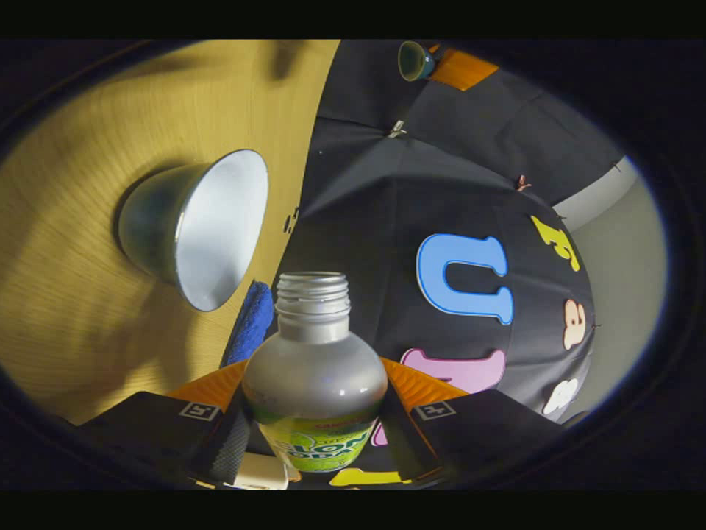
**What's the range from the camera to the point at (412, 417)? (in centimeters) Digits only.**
6.6

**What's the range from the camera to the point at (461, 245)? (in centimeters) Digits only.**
61.7

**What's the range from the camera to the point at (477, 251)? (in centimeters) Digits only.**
61.5

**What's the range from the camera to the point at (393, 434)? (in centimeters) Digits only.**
7.2

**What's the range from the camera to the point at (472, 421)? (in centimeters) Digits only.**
5.7

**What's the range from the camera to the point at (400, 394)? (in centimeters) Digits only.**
8.6

